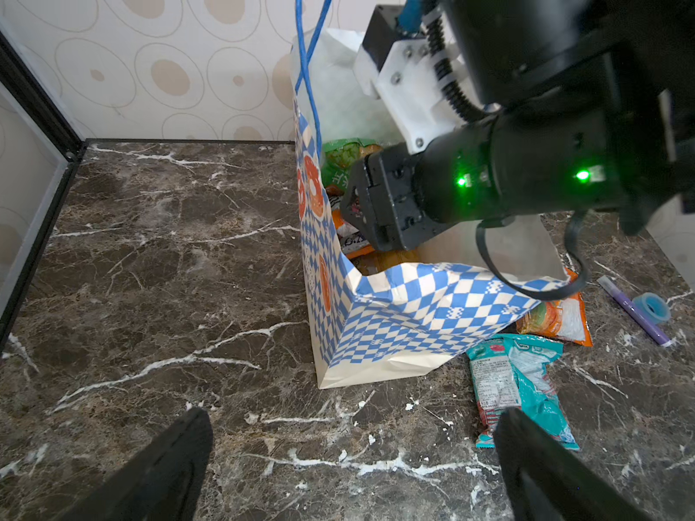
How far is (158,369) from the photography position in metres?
0.374

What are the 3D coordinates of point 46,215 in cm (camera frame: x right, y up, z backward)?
(-51.4, 7.2, -50.6)

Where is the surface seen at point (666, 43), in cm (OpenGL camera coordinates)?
(10.0, 6.4, -8.9)

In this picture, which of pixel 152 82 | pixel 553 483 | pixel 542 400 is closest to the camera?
pixel 553 483

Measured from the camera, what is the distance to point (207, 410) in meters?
0.359

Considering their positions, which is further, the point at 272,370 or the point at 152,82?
the point at 152,82

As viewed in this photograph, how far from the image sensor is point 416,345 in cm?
27.0

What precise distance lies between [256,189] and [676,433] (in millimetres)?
741

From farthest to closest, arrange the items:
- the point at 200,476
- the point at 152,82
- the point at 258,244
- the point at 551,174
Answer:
the point at 152,82 → the point at 258,244 → the point at 551,174 → the point at 200,476

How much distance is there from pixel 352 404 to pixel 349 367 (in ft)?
0.320

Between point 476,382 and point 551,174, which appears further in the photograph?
point 476,382

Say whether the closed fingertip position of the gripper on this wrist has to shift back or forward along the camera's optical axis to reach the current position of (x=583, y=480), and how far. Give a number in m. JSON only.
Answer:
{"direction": "back", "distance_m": 0.032}

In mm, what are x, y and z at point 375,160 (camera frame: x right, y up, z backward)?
(18, 60, -188)

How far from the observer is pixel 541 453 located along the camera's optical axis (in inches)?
2.88

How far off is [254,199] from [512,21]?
475 mm

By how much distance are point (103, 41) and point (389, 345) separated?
59.9 centimetres

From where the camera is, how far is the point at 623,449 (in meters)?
0.393

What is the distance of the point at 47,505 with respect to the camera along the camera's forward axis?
0.303 metres

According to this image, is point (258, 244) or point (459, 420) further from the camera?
point (258, 244)

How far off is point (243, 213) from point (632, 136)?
490 mm

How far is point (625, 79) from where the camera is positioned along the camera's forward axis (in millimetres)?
103

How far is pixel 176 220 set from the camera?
483 mm

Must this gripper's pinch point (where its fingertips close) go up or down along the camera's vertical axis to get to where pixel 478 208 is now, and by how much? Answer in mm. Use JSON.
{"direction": "up", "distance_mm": 78}

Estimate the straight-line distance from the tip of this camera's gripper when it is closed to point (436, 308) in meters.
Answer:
0.120

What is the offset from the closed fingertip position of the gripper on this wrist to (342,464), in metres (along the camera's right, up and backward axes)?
(-0.007, -0.177, -0.253)

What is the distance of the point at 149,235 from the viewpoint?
0.463m

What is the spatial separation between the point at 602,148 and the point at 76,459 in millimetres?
510
